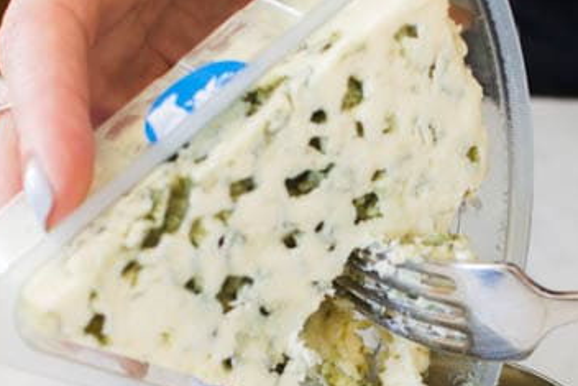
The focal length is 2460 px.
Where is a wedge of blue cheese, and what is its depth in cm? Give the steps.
Location: (286, 209)
Edge pixels: (122, 357), (463, 45)
Size in the image = √((463 − 122)² + (357 − 45)²) = 462 px
Real size ≈ 9.5 cm
Distance = focal length × real size / size in the image = 2460 × 9.5 / 462 = 50.6 cm
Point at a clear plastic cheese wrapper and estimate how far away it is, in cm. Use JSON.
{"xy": [288, 209], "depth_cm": 50.5}
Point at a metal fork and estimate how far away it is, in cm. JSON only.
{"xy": [480, 303], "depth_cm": 53.7}
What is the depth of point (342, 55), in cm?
49.8
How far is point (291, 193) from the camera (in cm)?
50.4
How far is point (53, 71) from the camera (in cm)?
51.7
